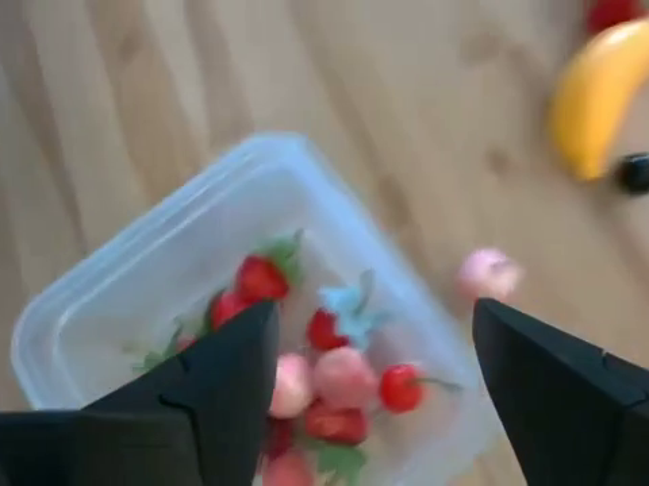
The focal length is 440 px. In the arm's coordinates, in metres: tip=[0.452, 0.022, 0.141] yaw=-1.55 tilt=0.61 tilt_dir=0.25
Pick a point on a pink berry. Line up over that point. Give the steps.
Pink berry: at (491, 274)
Spot straight below the gripper: (405, 332)
Offset right in the picture ≈ 0.046 m
Offset up in the picture ≈ 0.029 m
Picture right, in the arm's axes = (cos(yaw), sin(yaw)) = (cos(-1.55), sin(-1.55)) = (0.021, -1.000)
Picture up, in the arm's axes = (-sin(yaw), cos(yaw)) = (1.000, 0.021)
Move = offset right * picture right + offset up * picture up = 0.046 * (0.021, -1.000) + 0.029 * (1.000, 0.021) = (0.030, -0.045) m
Target = tip + move = (0.452, 0.022) + (0.030, -0.045) = (0.482, -0.023) m
Distance to move = sqrt(0.030^2 + (-0.045)^2) = 0.054 m
Lined up already (within 0.02 m)? 0.054 >= 0.02, so no
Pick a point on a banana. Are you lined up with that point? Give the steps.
Banana: at (621, 58)
Spot straight below the gripper: (405, 332)
Offset right in the picture ≈ 0.121 m
Offset up in the picture ≈ 0.145 m
Picture right, in the arm's axes = (cos(yaw), sin(yaw)) = (cos(-1.55), sin(-1.55)) = (0.021, -1.000)
Picture up, in the arm's axes = (-sin(yaw), cos(yaw)) = (1.000, 0.021)
Move = offset right * picture right + offset up * picture up = 0.121 * (0.021, -1.000) + 0.145 * (1.000, 0.021) = (0.148, -0.118) m
Target = tip + move = (0.452, 0.022) + (0.148, -0.118) = (0.600, -0.096) m
Distance to move = sqrt(0.148^2 + (-0.118)^2) = 0.189 m
Lined up (within 0.02 m)? 0.189 >= 0.02, so no
